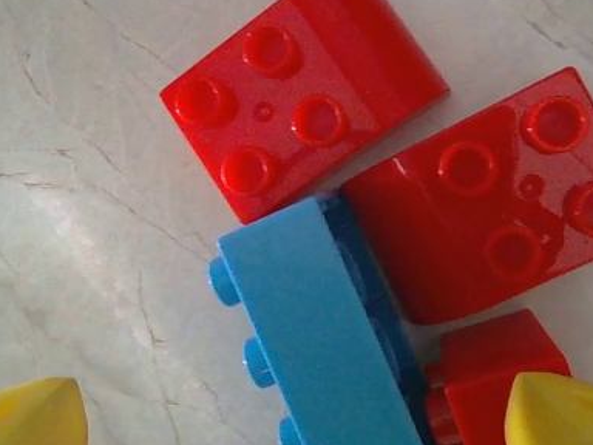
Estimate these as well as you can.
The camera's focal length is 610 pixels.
[INFO] pixel (181, 33) compared to pixel (400, 241), nearer: Pixel (400, 241)
[INFO] nearer to lens (pixel (394, 337) / pixel (25, 159)): Pixel (394, 337)
[INFO] pixel (11, 306) observed depth: 15.0 centimeters
[INFO] true distance pixel (11, 306) to pixel (181, 33): 7.9 centimeters
[INFO] distance camera to pixel (238, 416): 14.0 centimeters
[INFO] pixel (454, 20) depth value: 12.2 centimeters
